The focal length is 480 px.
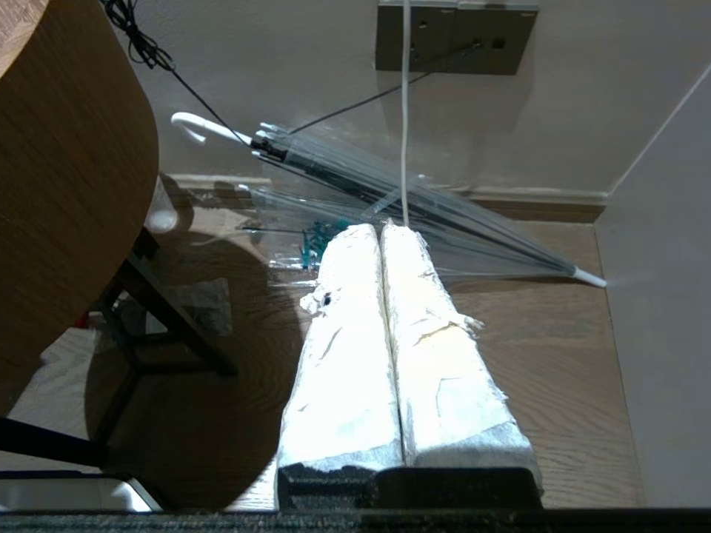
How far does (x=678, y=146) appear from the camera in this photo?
62.9cm

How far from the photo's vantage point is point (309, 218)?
74.5 centimetres

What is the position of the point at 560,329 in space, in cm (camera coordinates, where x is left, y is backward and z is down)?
(-32.5, -77.4, 10.2)

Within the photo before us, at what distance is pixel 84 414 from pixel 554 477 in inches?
27.63

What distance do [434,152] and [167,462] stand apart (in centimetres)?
61.1

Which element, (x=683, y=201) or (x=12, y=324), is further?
(x=683, y=201)

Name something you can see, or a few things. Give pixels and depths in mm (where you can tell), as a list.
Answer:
- wooden floor (564, 354): 758 mm
- folded clear umbrella (393, 192)
- socket plate (457, 38): 554 mm

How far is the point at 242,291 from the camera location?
784 mm

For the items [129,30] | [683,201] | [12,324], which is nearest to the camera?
[12,324]

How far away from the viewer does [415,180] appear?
754 mm

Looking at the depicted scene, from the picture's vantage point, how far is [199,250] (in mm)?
814

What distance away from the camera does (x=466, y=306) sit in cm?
79.0

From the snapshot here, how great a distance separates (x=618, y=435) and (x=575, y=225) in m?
0.355

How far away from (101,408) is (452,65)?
2.282 feet

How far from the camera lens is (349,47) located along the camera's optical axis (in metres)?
0.577

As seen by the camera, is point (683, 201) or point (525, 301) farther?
point (525, 301)

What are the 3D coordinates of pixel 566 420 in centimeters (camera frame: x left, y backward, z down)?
(-31.4, -72.1, 23.1)

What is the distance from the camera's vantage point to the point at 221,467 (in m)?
0.677
